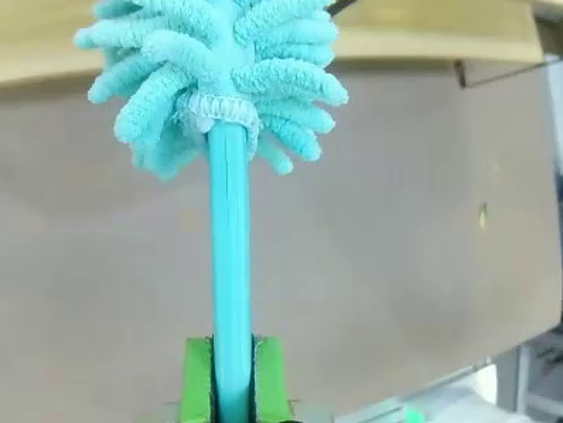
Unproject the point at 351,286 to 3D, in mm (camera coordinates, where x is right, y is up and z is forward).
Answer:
(91, -95, 652)

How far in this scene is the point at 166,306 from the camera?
55.3 centimetres

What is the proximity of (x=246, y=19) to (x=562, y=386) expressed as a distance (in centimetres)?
246.2

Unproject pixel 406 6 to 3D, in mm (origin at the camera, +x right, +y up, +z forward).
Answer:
(134, 213, 498)

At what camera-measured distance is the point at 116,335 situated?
0.529 meters

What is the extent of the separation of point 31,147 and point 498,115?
0.679 meters

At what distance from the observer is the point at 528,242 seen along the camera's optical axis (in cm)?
80.0

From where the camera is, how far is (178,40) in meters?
0.115

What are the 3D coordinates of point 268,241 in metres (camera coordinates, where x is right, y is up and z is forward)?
(-0.016, -0.035, 0.604)

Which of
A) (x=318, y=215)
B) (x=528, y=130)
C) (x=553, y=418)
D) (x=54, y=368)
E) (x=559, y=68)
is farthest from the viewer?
(x=553, y=418)

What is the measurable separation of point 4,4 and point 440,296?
64.9cm

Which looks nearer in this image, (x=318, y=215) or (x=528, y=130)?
(x=318, y=215)

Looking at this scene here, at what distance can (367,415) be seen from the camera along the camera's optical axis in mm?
828

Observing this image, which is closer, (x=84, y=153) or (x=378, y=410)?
(x=84, y=153)

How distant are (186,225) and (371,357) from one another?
12.13 inches

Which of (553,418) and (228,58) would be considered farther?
(553,418)

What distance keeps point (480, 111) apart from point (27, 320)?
69.2cm

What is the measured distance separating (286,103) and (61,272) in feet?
1.463

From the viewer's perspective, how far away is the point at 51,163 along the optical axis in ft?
1.649

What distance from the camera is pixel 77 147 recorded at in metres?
0.514

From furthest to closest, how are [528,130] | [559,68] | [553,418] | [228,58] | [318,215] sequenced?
[553,418]
[559,68]
[528,130]
[318,215]
[228,58]

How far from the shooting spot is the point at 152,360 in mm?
546

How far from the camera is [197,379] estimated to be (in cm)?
12.4
